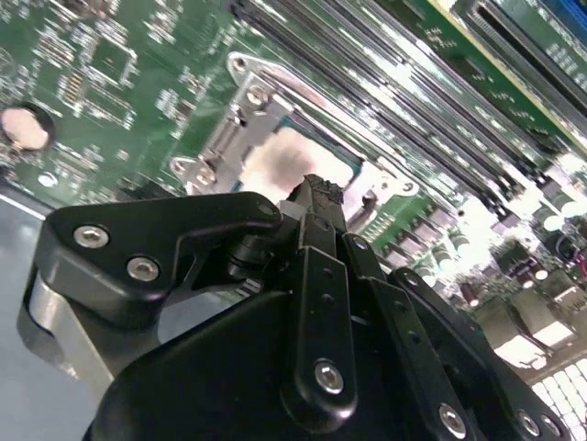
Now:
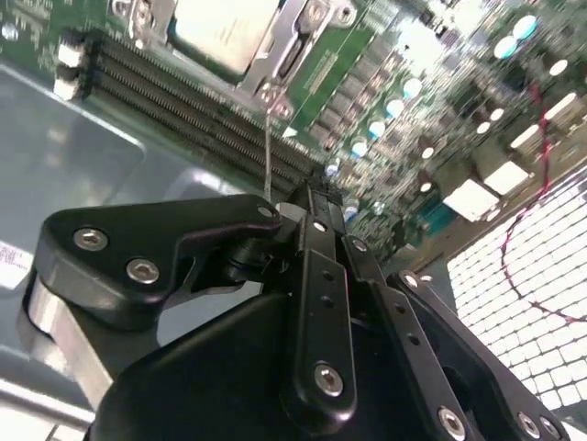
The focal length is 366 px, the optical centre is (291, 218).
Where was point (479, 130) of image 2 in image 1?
[523, 286]
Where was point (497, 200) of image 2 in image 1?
[543, 351]
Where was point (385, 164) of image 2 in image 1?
hidden
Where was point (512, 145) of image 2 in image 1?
[554, 300]
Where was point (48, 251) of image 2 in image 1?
on the gripper
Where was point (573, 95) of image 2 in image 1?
out of view
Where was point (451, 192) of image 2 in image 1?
[501, 344]
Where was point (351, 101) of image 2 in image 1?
[403, 254]
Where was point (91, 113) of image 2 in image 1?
hidden
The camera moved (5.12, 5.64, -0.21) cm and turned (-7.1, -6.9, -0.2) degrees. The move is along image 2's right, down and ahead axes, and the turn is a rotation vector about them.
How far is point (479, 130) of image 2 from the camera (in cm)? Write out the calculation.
Same point in image 1: (523, 286)
Lens distortion: small
With the camera's turn undone = (523, 286) rotated by (7.1, 6.9, 0.2) degrees = (585, 245)
Disparity in y = 245 - 130 = 115 px
Pixels from centre = 245 - 218 = 27 px
Depth = (focal length · move down - pixels from centre · move ahead) / disparity = (366 · 5.64 - 27 · (-0.21)) / 115 = (2064.24 - (-5.67)) / 115 = 2069.91 / 115 = 18.0 cm
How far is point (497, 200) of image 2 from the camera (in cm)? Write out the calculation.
Same point in image 1: (543, 351)
Lens distortion: small
With the camera's turn undone = (543, 351) rotated by (7.1, 6.9, 0.2) degrees = (602, 313)
Disparity in y = 313 - 200 = 113 px
Pixels from centre = 313 - 218 = 95 px
Depth = (focal length · move down - pixels from centre · move ahead) / disparity = (366 · 5.64 - 95 · (-0.21)) / 113 = (2064.24 - (-19.95)) / 113 = 2084.19 / 113 = 18.4 cm
